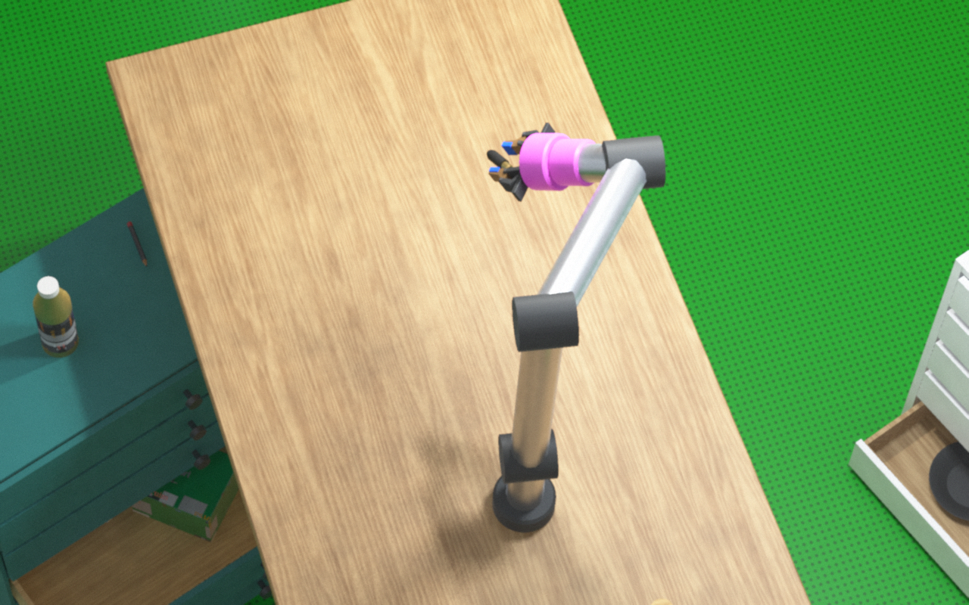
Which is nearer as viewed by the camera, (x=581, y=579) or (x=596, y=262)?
(x=596, y=262)

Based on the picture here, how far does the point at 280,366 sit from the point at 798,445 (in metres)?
1.160

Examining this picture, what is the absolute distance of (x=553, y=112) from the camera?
4.133m

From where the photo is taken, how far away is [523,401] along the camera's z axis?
11.408 ft

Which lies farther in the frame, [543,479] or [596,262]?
[543,479]

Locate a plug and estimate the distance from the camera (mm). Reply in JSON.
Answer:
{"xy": [498, 159], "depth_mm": 3661}

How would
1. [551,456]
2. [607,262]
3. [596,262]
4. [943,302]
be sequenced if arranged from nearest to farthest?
[596,262] < [551,456] < [607,262] < [943,302]

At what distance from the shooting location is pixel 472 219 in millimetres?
4037

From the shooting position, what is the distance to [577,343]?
3301 mm

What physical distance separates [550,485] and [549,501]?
0.083ft

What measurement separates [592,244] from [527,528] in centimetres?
55.4

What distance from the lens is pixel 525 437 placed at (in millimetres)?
3566

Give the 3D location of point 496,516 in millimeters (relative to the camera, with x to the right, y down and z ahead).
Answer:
(17, 295, 3794)

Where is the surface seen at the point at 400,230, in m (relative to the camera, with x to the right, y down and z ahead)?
(-0.122, -0.105, 4.025)

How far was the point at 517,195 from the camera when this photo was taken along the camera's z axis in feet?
11.831

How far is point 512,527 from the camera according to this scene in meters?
3.781

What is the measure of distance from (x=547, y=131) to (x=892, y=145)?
1.516 meters

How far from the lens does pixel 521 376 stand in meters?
3.427
